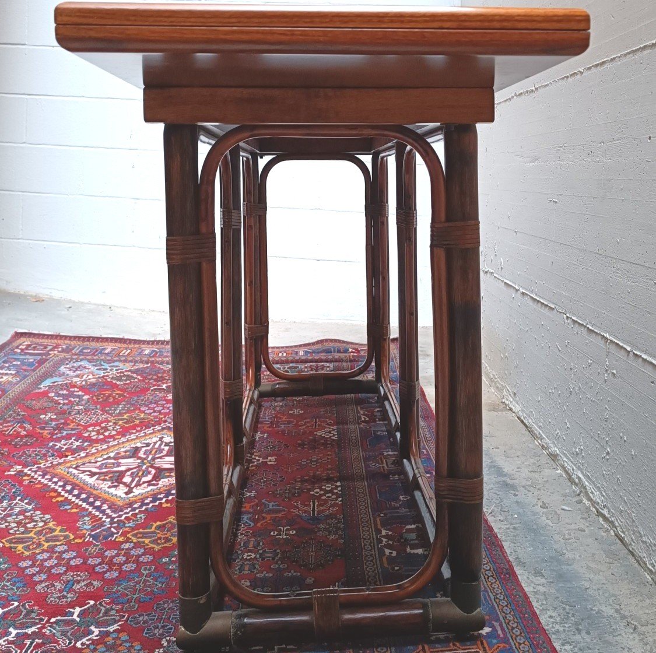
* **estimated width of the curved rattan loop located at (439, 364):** 0.29 m
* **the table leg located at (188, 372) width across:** 0.03 m
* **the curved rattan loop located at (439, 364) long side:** 0.58 m
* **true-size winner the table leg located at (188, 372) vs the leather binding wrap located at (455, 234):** the table leg
